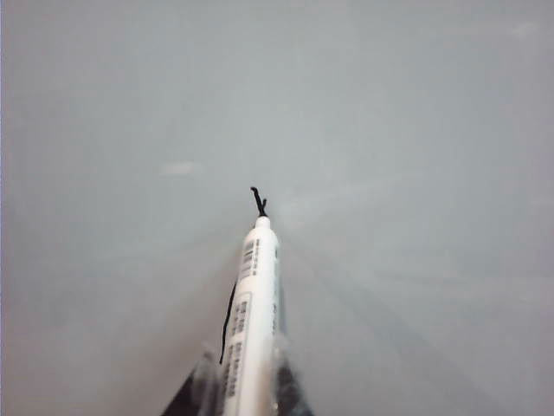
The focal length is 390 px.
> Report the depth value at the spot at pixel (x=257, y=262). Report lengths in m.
That's 0.142 meters.
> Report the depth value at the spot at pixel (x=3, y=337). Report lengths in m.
That's 0.240 meters.
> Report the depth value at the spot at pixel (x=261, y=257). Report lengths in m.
That's 0.145 meters.
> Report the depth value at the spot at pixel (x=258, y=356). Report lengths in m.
That's 0.104 meters.
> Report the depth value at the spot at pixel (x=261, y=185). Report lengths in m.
That's 0.192 meters.
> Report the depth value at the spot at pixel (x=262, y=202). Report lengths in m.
That's 0.192 meters.
